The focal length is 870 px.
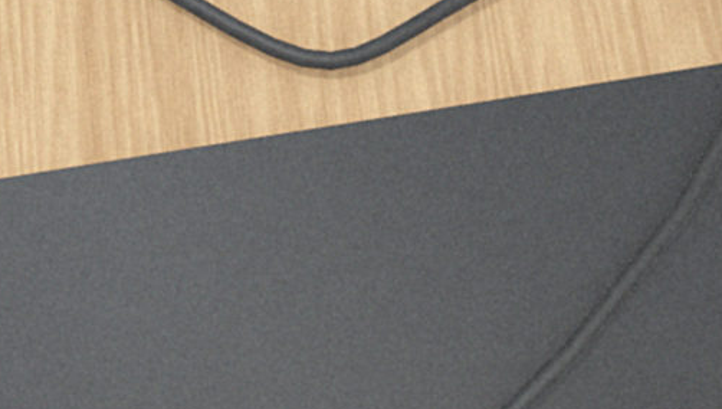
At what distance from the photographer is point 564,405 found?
0.227 m

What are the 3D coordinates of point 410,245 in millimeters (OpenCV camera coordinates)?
(13, 11, 232)

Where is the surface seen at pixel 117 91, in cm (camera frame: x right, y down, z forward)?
(-6.6, -3.1, 23.3)

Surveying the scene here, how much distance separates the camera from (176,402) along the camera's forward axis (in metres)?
0.213

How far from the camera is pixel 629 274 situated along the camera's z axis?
233 mm

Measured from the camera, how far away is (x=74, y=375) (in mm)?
211

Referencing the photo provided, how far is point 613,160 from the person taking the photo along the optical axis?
0.246 metres

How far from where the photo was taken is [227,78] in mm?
238

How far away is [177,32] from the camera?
240 mm

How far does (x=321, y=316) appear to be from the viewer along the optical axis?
22.4 centimetres

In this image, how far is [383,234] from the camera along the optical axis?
23.2 cm
